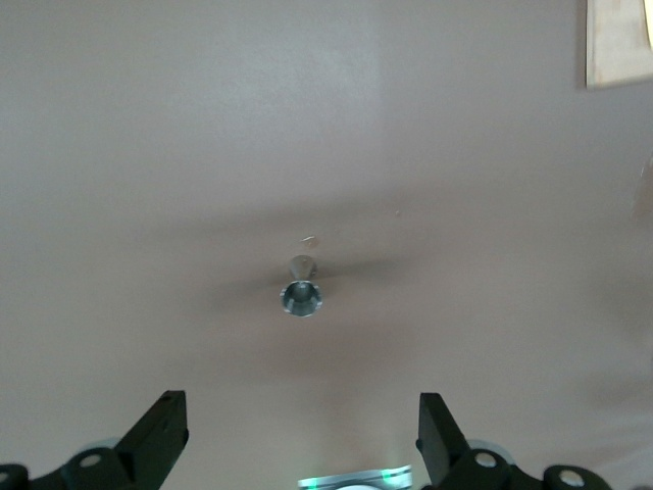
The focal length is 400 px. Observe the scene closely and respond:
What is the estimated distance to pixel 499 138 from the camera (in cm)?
54.6

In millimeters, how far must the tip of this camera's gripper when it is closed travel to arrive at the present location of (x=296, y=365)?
488

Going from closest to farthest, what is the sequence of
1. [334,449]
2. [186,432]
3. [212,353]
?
[186,432] < [212,353] < [334,449]

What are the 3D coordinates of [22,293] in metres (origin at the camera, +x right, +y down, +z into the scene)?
(-0.447, 0.065, 0.570)

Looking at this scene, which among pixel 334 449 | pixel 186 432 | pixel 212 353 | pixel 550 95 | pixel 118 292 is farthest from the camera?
pixel 334 449

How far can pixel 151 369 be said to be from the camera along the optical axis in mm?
620

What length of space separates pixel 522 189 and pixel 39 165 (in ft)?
2.190

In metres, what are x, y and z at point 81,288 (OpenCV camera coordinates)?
(-0.364, 0.057, 0.574)

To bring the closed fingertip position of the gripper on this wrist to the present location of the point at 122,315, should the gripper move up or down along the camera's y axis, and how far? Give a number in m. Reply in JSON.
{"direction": "down", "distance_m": 0.038}

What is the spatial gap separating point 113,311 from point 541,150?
2.180 feet

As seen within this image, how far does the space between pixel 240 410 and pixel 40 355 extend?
0.318m

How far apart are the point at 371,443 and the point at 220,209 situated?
476 millimetres

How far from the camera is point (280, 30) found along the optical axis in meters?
0.490

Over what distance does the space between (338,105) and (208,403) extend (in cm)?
50.5

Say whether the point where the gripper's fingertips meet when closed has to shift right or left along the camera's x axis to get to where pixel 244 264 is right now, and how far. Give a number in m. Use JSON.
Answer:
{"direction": "left", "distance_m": 0.115}

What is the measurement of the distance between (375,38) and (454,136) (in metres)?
0.165

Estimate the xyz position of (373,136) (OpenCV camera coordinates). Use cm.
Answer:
(6.0, -15.3, 53.5)

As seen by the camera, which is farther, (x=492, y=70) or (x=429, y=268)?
(x=429, y=268)

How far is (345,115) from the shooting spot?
52.5 cm

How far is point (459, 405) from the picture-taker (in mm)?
677

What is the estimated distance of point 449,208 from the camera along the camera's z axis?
57.1 centimetres

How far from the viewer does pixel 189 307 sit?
1.945ft

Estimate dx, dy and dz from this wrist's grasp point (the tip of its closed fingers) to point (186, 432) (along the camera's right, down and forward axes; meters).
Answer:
(-0.053, 0.018, 0.008)

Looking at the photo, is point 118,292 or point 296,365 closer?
point 118,292

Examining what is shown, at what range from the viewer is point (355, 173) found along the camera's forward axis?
54.8cm

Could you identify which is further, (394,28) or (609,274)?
(609,274)

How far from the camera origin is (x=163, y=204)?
54.5 centimetres
